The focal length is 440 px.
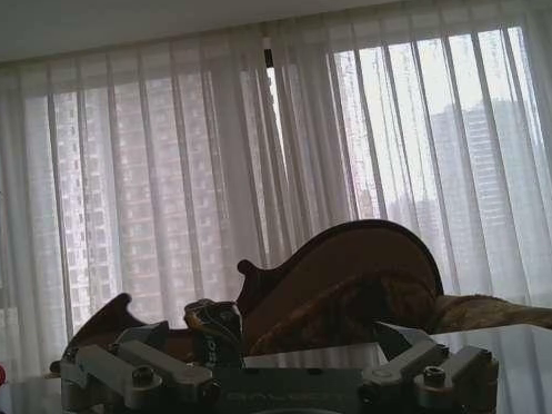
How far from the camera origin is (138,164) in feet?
8.063

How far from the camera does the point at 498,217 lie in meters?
2.411

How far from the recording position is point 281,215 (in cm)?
242.2

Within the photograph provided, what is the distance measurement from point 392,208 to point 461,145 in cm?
52.0

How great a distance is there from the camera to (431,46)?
256.6 centimetres

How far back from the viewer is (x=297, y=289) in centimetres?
174.3

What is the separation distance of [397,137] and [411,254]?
942mm

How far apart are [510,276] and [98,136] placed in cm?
241.1

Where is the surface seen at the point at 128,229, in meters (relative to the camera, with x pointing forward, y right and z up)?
(2.403, -0.831, -0.128)

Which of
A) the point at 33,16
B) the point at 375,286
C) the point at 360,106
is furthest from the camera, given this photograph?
the point at 360,106

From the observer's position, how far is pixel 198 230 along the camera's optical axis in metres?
2.402

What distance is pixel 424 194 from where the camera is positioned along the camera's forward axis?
2446 millimetres

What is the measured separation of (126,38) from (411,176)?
1.732 metres

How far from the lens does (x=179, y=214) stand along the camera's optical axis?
95.11 inches

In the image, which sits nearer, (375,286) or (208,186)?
(375,286)

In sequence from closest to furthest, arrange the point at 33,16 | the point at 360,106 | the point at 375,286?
the point at 375,286 < the point at 33,16 < the point at 360,106

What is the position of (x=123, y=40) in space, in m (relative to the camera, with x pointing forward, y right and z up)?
(2.375, -0.833, 0.909)

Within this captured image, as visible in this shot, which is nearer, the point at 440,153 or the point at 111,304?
the point at 111,304

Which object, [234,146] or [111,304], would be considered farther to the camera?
[234,146]

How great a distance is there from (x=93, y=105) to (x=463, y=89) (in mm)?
2114

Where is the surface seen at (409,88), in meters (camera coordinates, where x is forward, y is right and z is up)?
(2.535, 0.751, 0.667)

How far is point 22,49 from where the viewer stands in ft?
7.482

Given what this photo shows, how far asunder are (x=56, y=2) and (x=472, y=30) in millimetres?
2202
